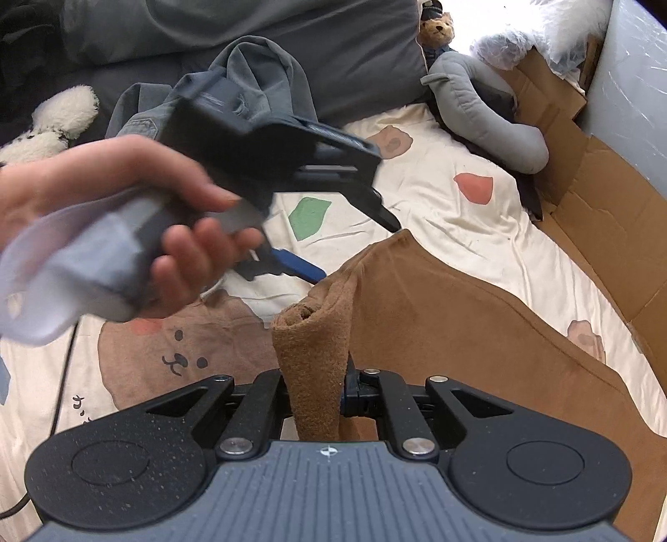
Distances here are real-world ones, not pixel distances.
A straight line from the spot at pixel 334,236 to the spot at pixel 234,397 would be 0.301 m long.
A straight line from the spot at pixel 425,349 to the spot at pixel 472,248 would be 0.187 m long.
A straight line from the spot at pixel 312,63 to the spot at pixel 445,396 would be 0.547 m long.
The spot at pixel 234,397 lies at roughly 0.082 m from the camera.
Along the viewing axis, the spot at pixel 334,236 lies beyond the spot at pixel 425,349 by 0.081 m.
